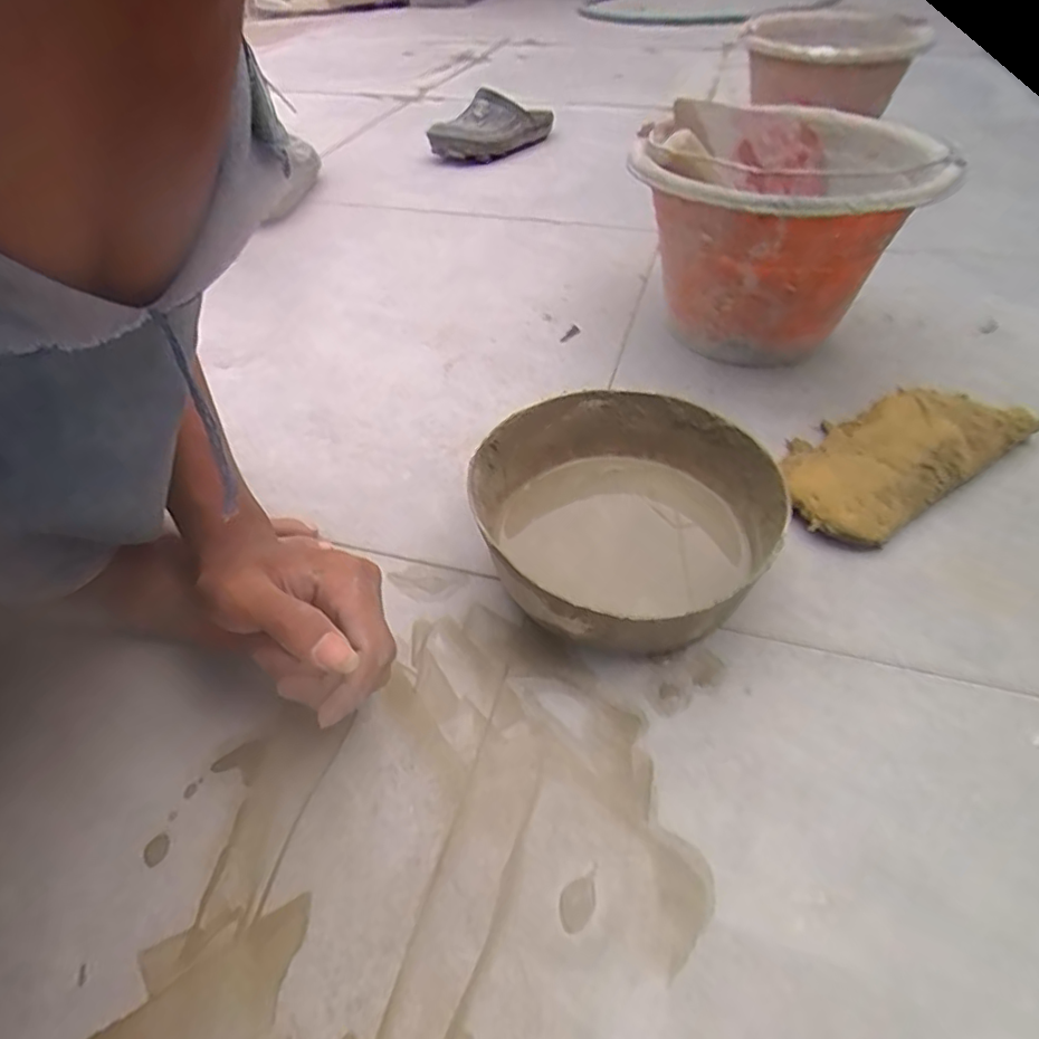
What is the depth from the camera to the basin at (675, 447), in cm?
40.7
